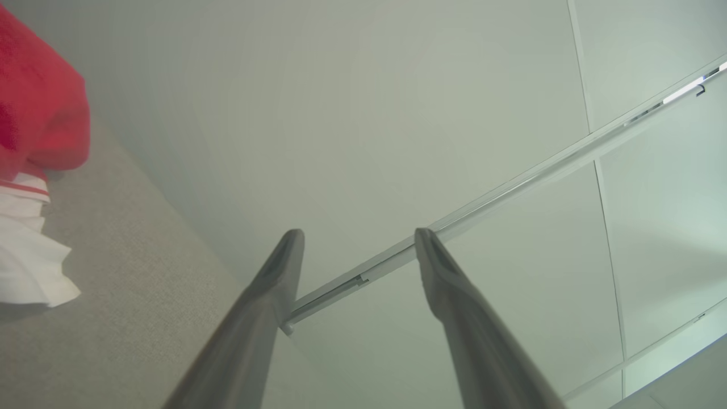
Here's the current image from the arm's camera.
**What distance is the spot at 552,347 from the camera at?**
976 millimetres.

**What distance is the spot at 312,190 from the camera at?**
670 millimetres.

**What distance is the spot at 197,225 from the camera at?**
649 millimetres.

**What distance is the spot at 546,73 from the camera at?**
664 millimetres.

